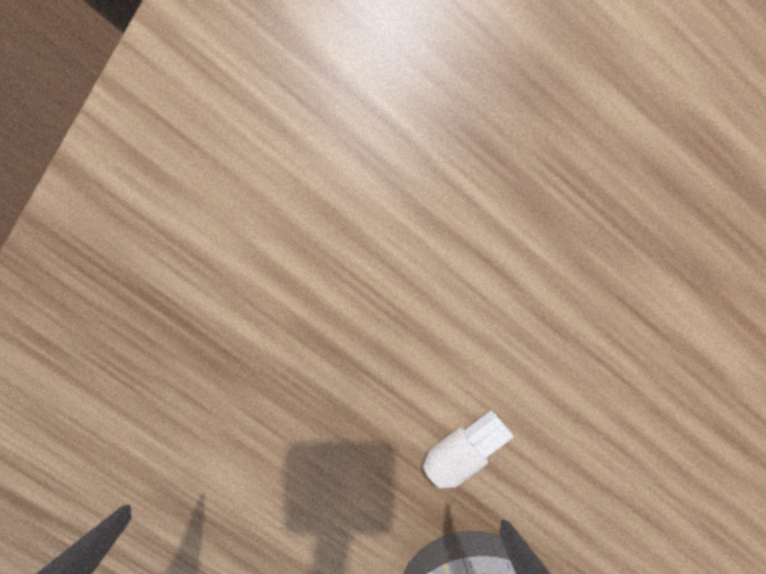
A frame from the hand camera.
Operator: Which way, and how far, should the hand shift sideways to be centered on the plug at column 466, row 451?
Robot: right: 56 mm
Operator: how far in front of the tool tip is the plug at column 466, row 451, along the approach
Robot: 49 mm
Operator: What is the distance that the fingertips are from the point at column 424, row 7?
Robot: 175 mm
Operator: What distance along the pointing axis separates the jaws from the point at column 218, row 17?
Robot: 63 mm
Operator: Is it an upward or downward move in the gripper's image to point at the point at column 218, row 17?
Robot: up
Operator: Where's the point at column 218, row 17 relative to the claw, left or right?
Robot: left
